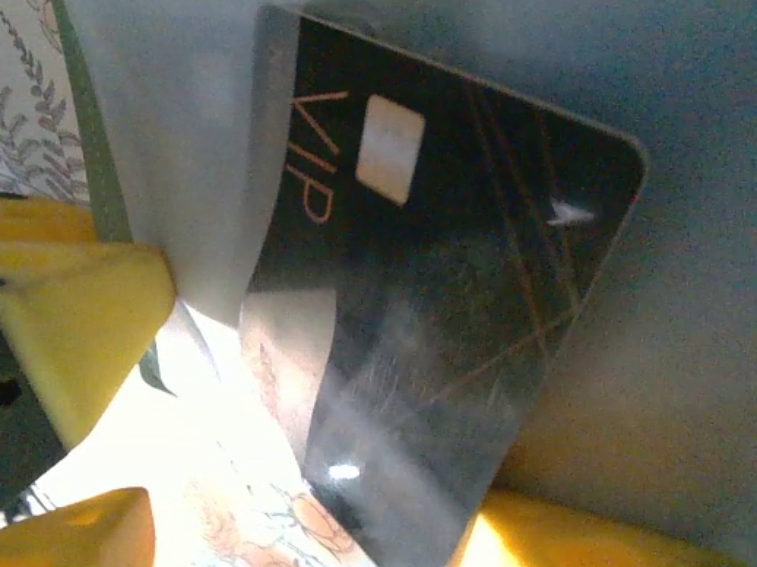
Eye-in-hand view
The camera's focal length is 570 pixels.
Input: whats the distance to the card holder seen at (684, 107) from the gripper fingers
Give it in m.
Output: 0.076 m
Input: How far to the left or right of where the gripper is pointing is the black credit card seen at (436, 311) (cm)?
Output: right: 1.7 cm
